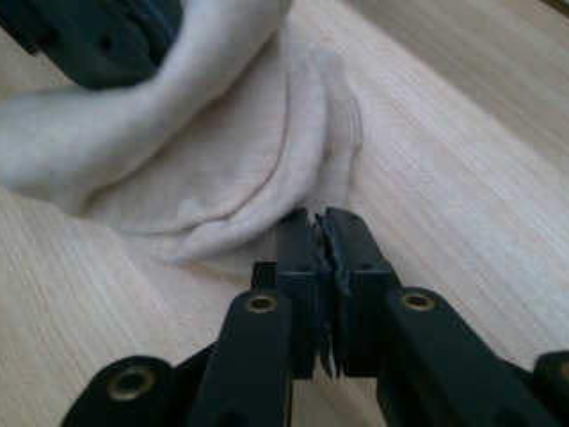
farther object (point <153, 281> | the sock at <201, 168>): point <153, 281>
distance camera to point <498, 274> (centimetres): 10.6
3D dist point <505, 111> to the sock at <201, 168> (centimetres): 9.6
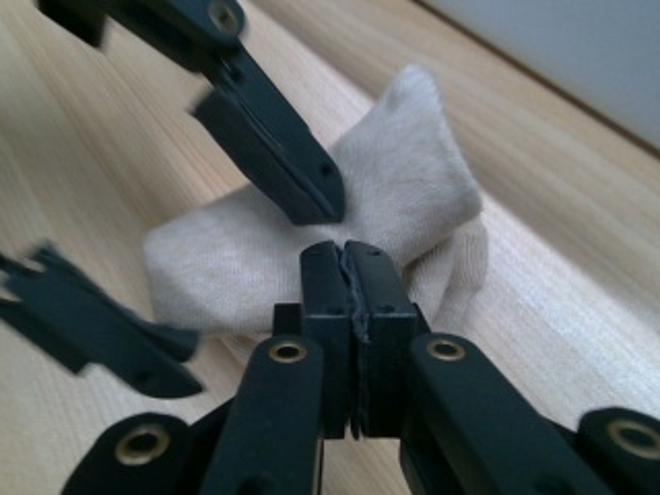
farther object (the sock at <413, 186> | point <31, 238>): point <31, 238>
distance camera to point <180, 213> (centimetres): 15.2
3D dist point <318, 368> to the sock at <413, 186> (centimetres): 4.6
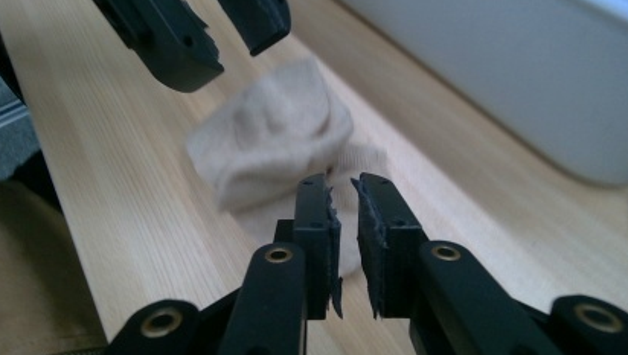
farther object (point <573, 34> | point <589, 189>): point <589, 189>
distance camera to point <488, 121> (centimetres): 18.5
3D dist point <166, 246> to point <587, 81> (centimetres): 19.8
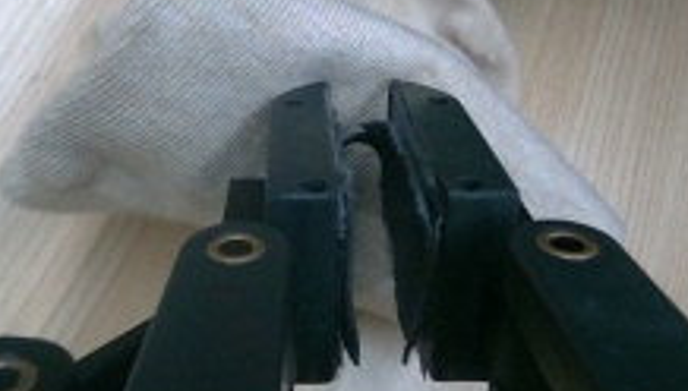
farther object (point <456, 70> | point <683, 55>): point <683, 55>
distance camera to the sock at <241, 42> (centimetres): 8.8
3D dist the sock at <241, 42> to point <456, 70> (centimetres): 3.1
